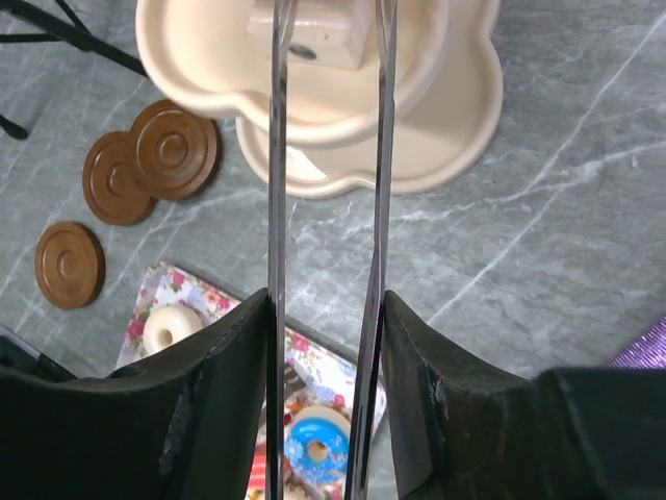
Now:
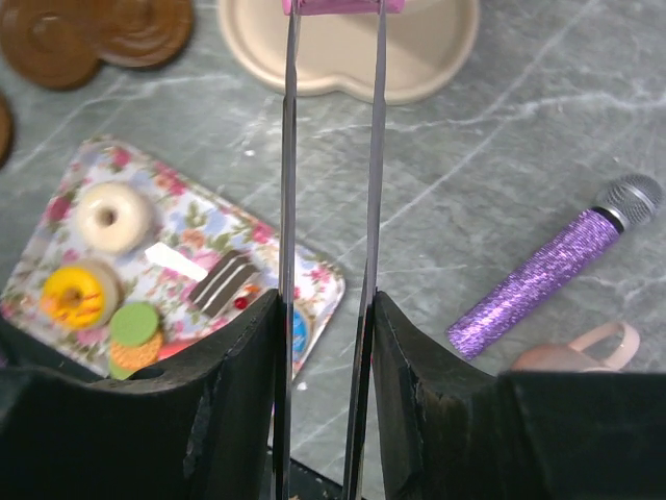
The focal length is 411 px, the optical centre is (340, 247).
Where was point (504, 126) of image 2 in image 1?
[558, 196]
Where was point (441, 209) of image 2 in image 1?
[491, 303]
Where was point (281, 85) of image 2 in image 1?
[304, 193]
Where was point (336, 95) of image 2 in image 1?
[358, 192]
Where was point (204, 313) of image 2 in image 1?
hidden
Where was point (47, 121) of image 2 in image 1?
[124, 251]
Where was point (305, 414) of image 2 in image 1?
out of view
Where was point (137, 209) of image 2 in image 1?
[189, 329]
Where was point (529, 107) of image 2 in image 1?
[589, 168]
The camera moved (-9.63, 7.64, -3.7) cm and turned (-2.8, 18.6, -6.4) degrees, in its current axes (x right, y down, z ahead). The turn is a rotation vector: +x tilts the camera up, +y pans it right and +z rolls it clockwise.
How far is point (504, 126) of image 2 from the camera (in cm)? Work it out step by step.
Match in image 1: (558, 196)
Lens distortion: small
With the camera's turn undone = (558, 196) rotated by (2.8, -18.6, 6.4) degrees = (413, 197)
Parallax in x = 413 - 504 = -91 px
Pixels from centre = 413 - 340 = 73 px
Depth = (focal length * move right - pixels from centre * move ahead) / parallax = (411 * (-9.63) - 73 * (-3.7)) / (-91) = (-3957.93 - (-270.1)) / (-91) = -3687.83 / (-91) = 40.5 cm
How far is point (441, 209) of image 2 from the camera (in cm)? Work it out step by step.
Match in image 1: (491, 303)
Lens distortion: small
With the camera's turn undone = (491, 303) rotated by (2.8, -18.6, 6.4) degrees = (346, 288)
Parallax in x = 346 - 441 = -95 px
Pixels from centre = 346 - 340 = 6 px
Depth = (focal length * move right - pixels from centre * move ahead) / parallax = (411 * (-9.63) - 6 * (-3.7)) / (-95) = (-3957.93 - (-22.2)) / (-95) = -3935.73 / (-95) = 41.4 cm
